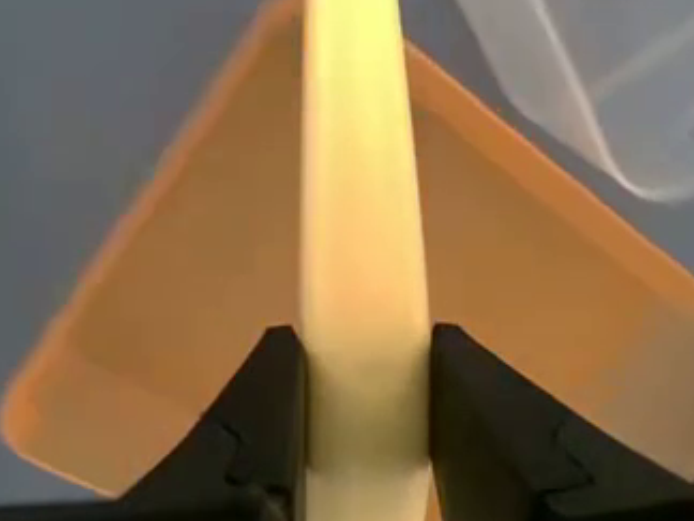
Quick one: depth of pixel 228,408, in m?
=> roughly 0.076 metres
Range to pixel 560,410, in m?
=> roughly 0.078 metres
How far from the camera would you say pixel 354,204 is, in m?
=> roughly 0.104 metres
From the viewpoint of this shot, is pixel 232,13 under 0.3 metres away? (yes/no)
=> yes
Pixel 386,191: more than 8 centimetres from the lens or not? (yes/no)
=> yes
